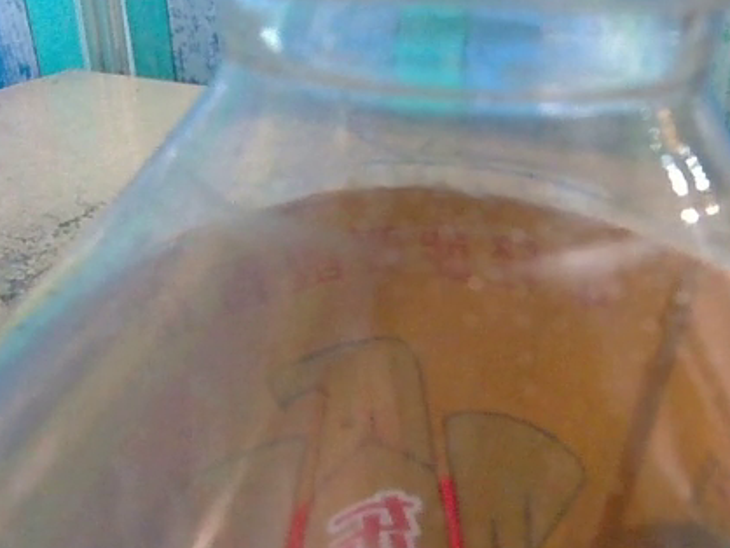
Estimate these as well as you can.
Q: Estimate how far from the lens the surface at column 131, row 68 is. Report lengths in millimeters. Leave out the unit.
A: 759
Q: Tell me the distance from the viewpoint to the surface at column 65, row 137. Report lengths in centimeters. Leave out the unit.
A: 52.0
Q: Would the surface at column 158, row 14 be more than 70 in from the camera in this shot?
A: No
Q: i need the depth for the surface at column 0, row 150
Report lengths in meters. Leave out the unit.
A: 0.489
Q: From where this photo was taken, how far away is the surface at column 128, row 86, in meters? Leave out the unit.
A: 0.655
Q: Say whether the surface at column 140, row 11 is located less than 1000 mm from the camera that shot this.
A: Yes
